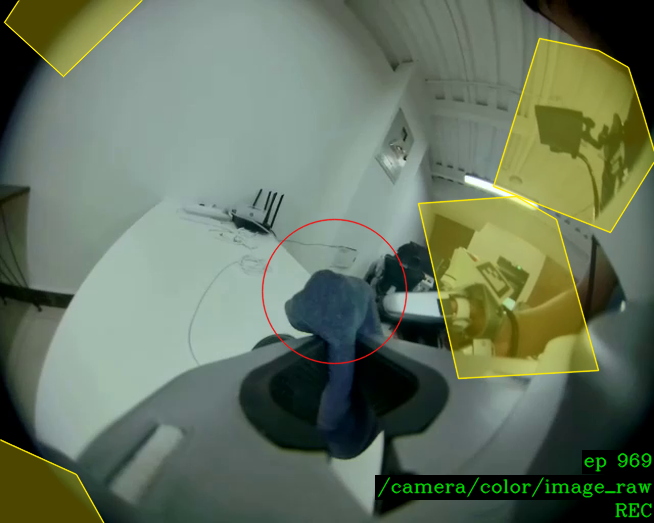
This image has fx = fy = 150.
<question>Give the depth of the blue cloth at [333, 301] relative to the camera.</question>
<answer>about 0.3 ft</answer>
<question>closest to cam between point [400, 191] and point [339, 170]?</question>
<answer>point [339, 170]</answer>
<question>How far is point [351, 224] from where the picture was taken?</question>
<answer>about 4.2 ft</answer>
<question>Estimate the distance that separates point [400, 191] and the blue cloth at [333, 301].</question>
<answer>about 6.0 ft</answer>
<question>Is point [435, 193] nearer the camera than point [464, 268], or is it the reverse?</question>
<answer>point [464, 268]</answer>
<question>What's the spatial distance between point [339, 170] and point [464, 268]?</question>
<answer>about 4.1 ft</answer>
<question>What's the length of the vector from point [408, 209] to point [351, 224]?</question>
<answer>about 5.3 ft</answer>
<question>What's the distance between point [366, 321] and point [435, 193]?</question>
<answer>about 12.9 ft</answer>
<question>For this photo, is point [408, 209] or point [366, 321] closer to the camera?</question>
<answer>point [366, 321]</answer>
